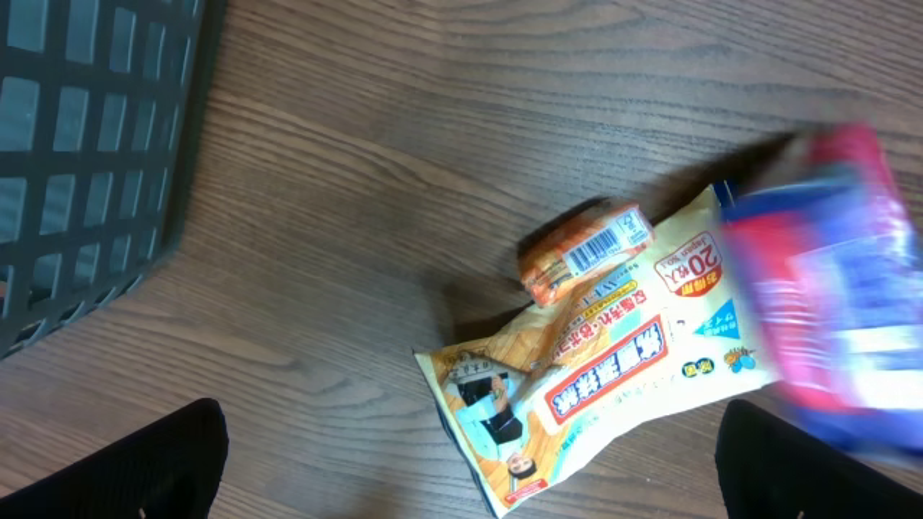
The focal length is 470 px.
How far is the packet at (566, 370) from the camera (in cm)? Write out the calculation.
Real size ≈ 19.2 cm
Edge pixels: (447, 430), (736, 286)
Size in pixels = √((736 - 447)² + (430 - 286)²) = 323 px
Distance from the camera = focal length · real size / size in pixels = 470 · 19.2 / 323 = 27.9 cm
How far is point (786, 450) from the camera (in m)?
0.070
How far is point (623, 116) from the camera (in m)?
0.287
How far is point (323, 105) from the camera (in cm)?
29.8
